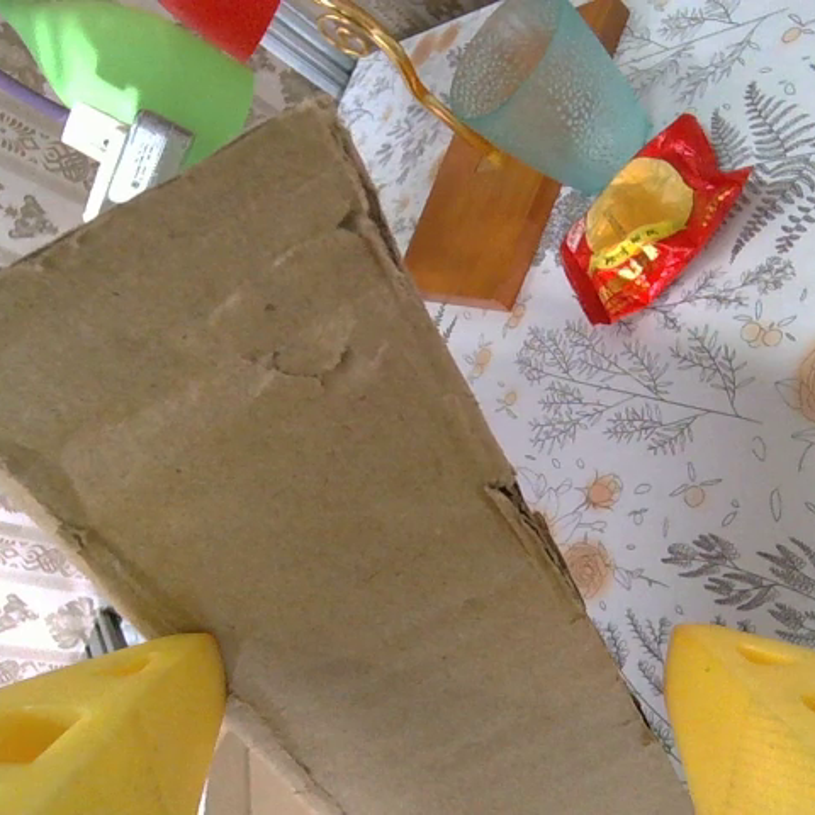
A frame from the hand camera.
whats the distance to the pale blue-green cup @ [550, 95] from the gripper fingers
A rough figure will do. Write numbers in words. two hundred ninety-nine millimetres
